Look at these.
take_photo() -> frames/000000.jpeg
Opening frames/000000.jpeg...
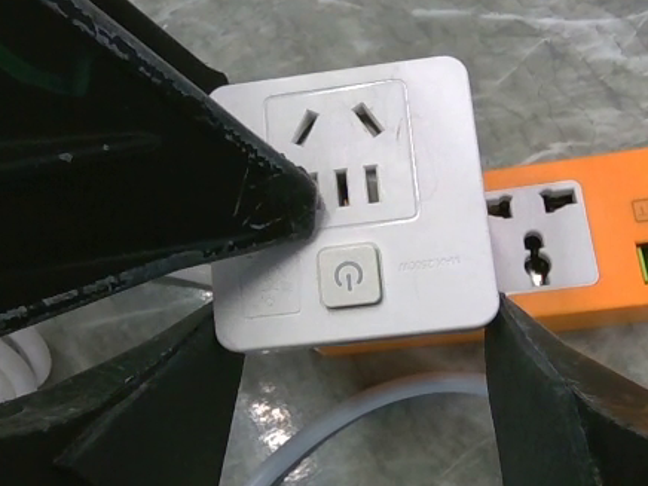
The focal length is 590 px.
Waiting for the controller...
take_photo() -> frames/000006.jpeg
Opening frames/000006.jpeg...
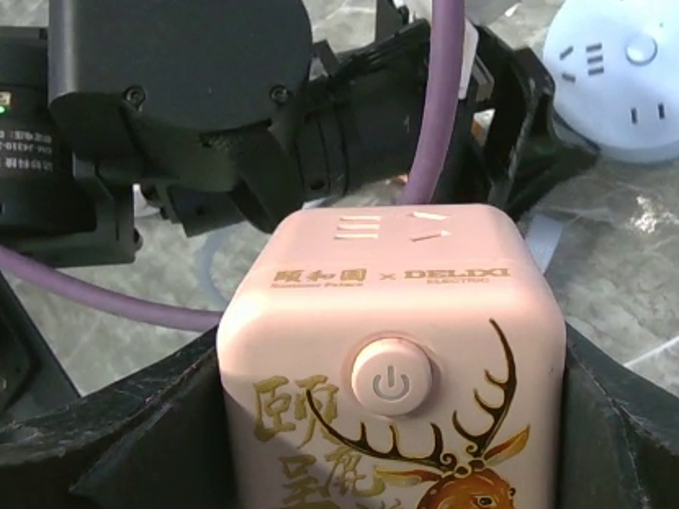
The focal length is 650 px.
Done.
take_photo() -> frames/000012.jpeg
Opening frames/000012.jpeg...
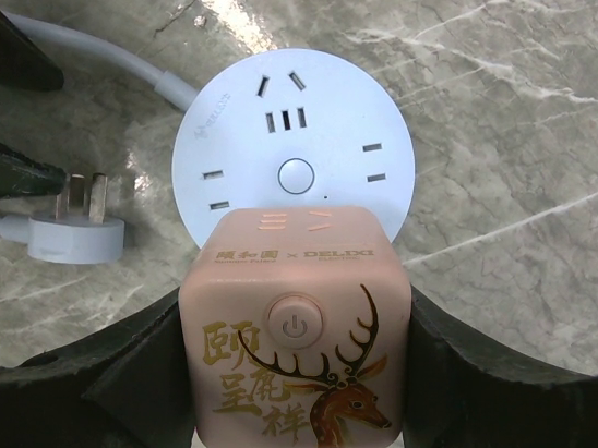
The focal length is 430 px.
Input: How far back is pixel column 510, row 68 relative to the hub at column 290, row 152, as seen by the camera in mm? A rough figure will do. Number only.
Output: 27
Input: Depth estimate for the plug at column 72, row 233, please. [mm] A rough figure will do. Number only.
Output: 171
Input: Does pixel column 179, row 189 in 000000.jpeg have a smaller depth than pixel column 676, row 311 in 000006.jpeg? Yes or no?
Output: yes
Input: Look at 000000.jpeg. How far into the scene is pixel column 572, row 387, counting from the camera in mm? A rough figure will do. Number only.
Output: 83
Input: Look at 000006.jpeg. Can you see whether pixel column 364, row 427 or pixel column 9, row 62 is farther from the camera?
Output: pixel column 9, row 62
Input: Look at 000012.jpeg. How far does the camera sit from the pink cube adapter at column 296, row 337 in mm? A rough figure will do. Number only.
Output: 102
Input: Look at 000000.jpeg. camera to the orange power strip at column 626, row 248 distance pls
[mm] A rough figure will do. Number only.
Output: 164
